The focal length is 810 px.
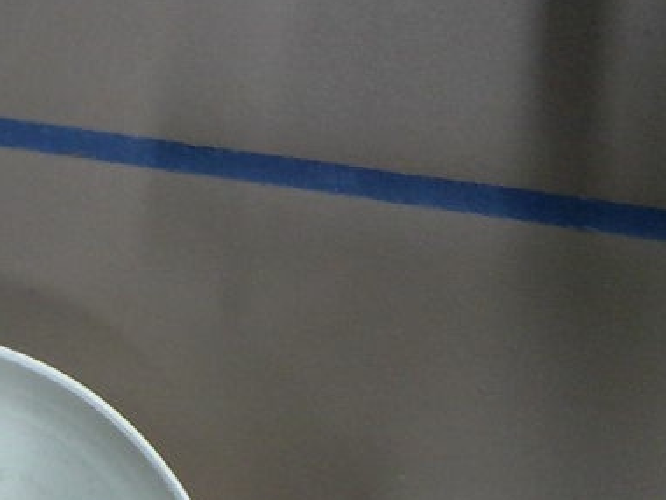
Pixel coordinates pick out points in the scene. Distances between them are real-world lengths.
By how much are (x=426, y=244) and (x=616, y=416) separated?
3.11 inches

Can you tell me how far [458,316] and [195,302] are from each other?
0.085m

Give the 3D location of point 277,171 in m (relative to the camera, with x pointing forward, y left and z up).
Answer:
(0.263, 0.018, 0.026)

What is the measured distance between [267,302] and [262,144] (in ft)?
0.169

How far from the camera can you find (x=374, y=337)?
264mm

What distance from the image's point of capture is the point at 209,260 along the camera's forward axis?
0.266 m

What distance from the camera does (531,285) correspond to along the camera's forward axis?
0.855 ft

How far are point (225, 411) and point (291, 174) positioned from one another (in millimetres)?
80

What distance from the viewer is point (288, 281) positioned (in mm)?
265

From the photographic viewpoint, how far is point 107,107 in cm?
26.5

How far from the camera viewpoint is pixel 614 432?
0.261 metres

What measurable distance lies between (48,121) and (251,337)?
0.325ft

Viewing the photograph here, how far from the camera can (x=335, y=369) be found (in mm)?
265

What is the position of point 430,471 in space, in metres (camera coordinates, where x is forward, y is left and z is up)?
(0.265, -0.031, -0.070)

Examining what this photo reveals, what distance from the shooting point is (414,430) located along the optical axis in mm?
264

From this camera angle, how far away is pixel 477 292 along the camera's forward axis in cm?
26.2

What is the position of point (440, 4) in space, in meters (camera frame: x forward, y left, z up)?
(0.259, -0.035, 0.080)

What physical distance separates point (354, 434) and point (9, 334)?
119mm
